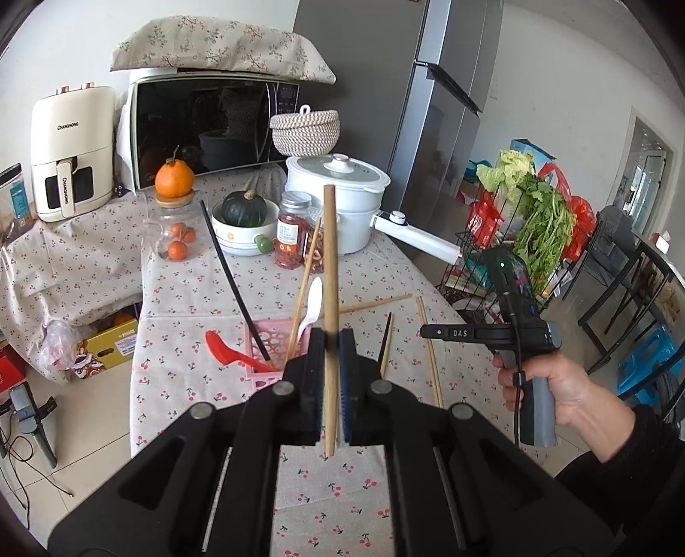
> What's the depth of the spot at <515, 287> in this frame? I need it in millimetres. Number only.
211
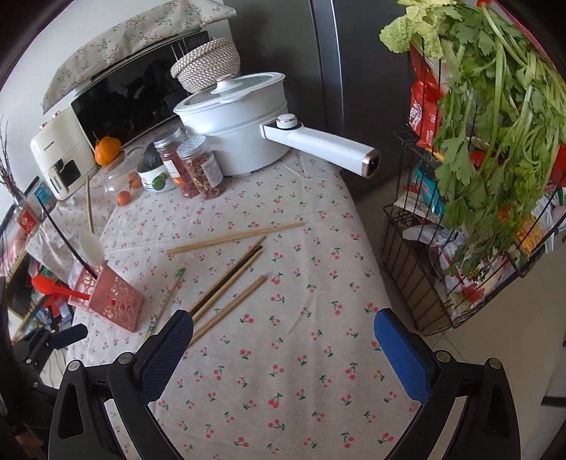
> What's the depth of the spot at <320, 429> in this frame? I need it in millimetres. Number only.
161
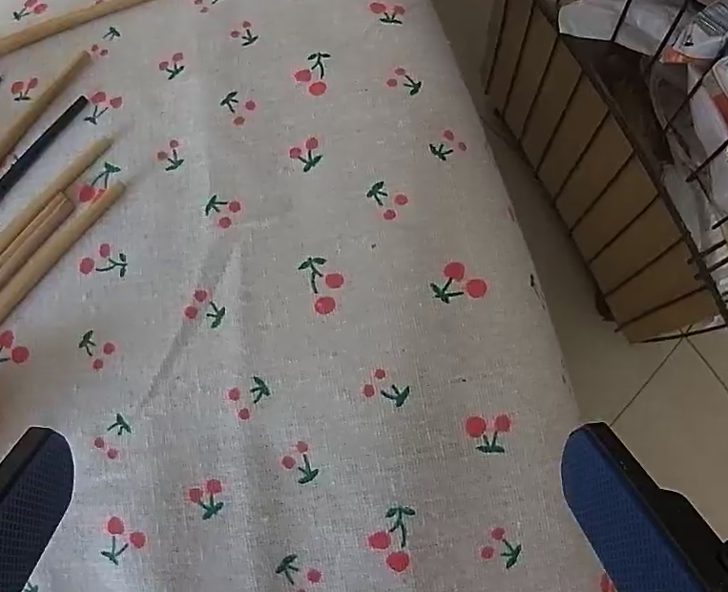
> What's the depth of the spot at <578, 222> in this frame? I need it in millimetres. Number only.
438
